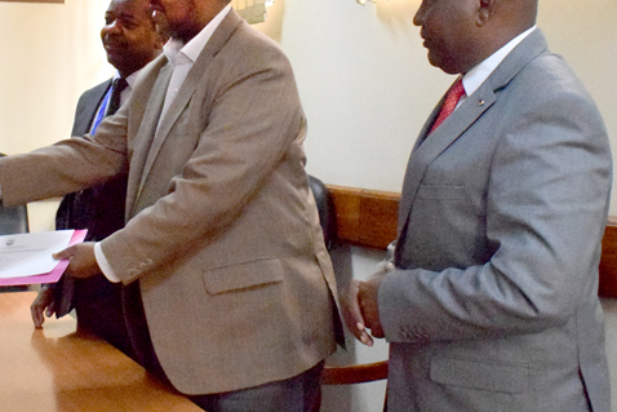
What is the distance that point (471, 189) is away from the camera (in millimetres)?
1698

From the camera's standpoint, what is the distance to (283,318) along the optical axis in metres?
2.11

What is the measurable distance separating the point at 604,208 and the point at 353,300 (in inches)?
19.8

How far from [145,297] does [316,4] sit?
1976 millimetres

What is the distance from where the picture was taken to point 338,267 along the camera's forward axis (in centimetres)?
353

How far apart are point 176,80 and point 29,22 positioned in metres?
3.72

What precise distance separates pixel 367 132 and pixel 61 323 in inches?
50.8

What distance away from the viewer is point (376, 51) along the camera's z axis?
11.0 ft

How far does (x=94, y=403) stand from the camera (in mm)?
1995

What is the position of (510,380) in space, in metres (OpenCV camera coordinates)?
(0.34, 0.30, 1.68)

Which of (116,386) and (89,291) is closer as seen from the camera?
(116,386)

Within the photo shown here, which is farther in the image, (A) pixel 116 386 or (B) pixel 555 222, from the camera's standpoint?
(A) pixel 116 386

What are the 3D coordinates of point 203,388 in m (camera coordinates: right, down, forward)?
(-0.22, 0.39, 2.03)

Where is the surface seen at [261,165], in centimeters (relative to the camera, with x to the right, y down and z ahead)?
(-10, -9, 206)

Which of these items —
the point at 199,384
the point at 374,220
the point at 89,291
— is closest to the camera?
the point at 199,384

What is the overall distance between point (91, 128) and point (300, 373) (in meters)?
1.84

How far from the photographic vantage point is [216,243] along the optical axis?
2.09m

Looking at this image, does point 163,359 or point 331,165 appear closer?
point 163,359

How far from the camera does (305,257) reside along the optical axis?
2.19 m

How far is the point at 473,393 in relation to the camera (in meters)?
1.71

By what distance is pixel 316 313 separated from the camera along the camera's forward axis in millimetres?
2190

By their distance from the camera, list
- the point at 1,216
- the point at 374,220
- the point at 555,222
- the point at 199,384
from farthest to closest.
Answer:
the point at 1,216, the point at 374,220, the point at 199,384, the point at 555,222

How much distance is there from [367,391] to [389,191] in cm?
73
